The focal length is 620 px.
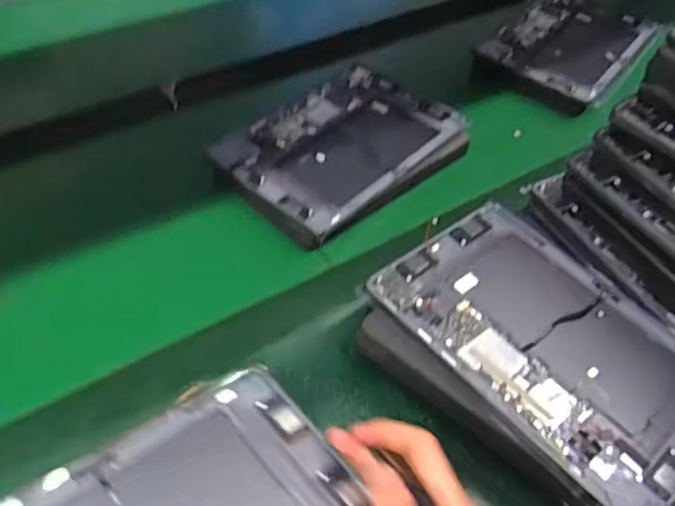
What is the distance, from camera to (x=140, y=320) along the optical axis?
54.4 centimetres

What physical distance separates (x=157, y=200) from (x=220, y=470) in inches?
15.20

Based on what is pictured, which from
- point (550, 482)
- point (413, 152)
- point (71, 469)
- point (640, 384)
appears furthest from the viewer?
point (413, 152)

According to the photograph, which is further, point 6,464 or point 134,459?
point 6,464

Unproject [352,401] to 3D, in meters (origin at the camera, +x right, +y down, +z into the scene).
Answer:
(0.012, 0.119, 0.494)

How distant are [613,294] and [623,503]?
0.607 ft

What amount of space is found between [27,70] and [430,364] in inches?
46.45

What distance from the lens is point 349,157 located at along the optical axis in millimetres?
661

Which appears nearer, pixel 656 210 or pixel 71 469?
pixel 71 469

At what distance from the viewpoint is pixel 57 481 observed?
1.199ft

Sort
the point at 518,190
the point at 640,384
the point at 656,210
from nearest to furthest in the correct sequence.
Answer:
1. the point at 640,384
2. the point at 656,210
3. the point at 518,190

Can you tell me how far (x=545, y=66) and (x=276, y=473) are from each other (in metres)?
0.647

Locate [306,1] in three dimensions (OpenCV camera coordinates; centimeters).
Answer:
(-7.6, -59.7, 152.6)

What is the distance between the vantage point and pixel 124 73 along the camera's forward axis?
4.764 ft

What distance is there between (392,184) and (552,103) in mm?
267

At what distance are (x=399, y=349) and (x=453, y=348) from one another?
0.132ft

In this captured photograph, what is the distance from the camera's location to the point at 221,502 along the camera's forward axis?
0.373 metres

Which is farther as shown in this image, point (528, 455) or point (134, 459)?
point (528, 455)

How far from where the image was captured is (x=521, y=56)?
2.680 feet

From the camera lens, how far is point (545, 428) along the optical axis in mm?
430

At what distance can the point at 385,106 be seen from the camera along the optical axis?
722 mm

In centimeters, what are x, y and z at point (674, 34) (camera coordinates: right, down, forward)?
(25.5, -16.5, 49.0)

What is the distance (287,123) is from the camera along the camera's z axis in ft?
2.240
